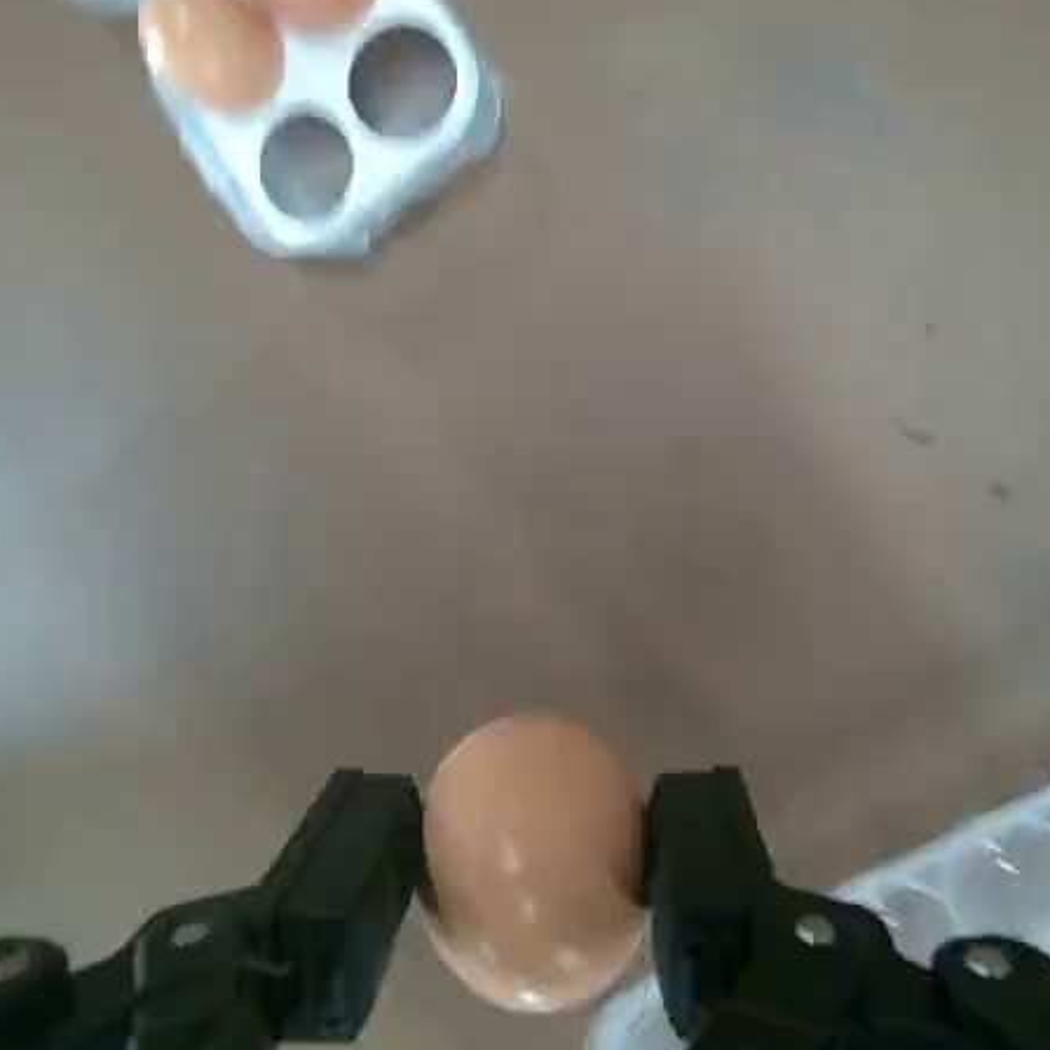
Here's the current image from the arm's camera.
**Question:** Can you tell how far the orange-brown egg near 535,851 is from the camera?
**Answer:** 0.125 m.

**Question:** To grasp the orange-brown egg near 535,851, what opening width is needed?
**Answer:** 0.030 m.

